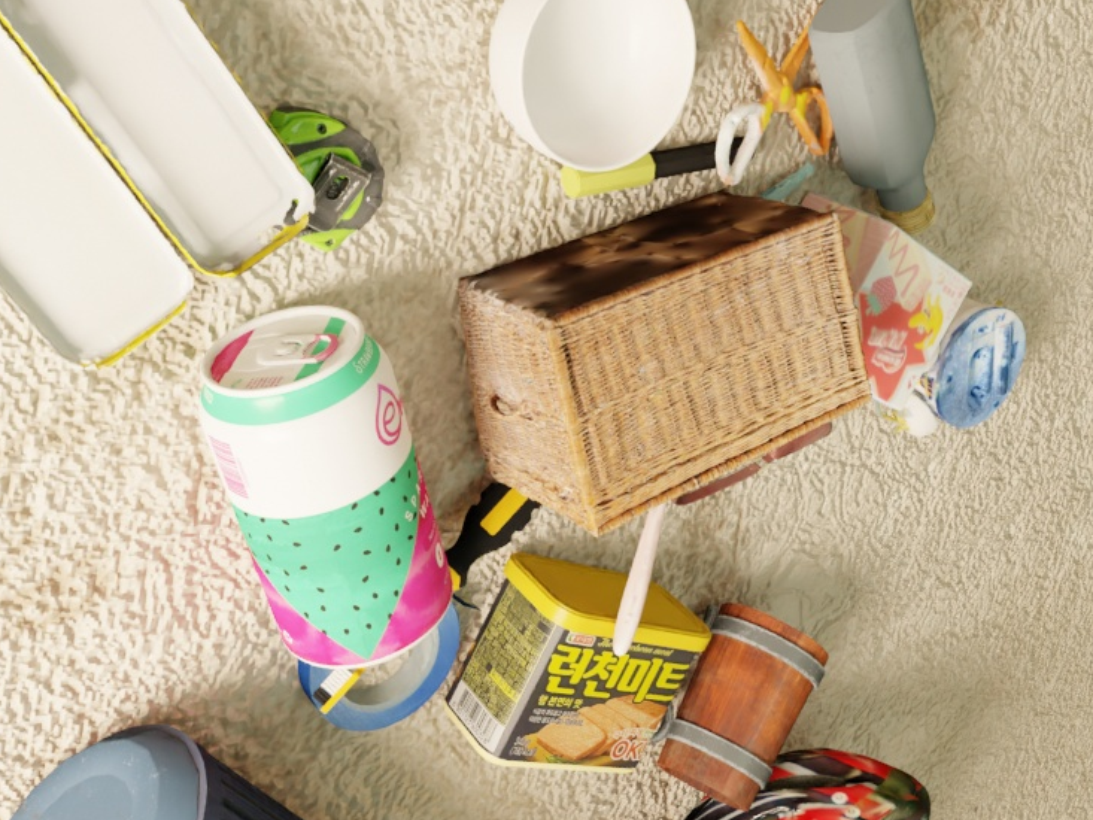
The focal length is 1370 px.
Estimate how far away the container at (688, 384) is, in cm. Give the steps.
Edge pixels: (474, 421), (853, 290)
Physical span ~ 21.2 cm
Span in the image = sqrt((853 - 474)**2 + (421 - 290)**2) = 401 px
Depth = focal length * physical span / span in the image = 1370 * 21.2 / 401 = 72.4 cm
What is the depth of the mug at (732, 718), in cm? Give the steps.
Edge pixels: (780, 620), (692, 787)
Physical span ~ 12.3 cm
Span in the image = sqrt((780 - 692)**2 + (787 - 620)**2) = 189 px
Depth = focal length * physical span / span in the image = 1370 * 12.3 / 189 = 89.2 cm
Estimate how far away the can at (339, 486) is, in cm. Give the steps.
Edge pixels: (269, 312), (383, 660)
Physical span ~ 17.5 cm
Span in the image = sqrt((383 - 269)**2 + (660 - 312)**2) = 366 px
Depth = focal length * physical span / span in the image = 1370 * 17.5 / 366 = 65.5 cm
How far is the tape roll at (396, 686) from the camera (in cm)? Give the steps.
Edge pixels: (300, 684), (475, 609)
Physical span ~ 10.5 cm
Span in the image = sqrt((475 - 300)**2 + (684 - 609)**2) = 190 px
Depth = focal length * physical span / span in the image = 1370 * 10.5 / 190 = 75.7 cm
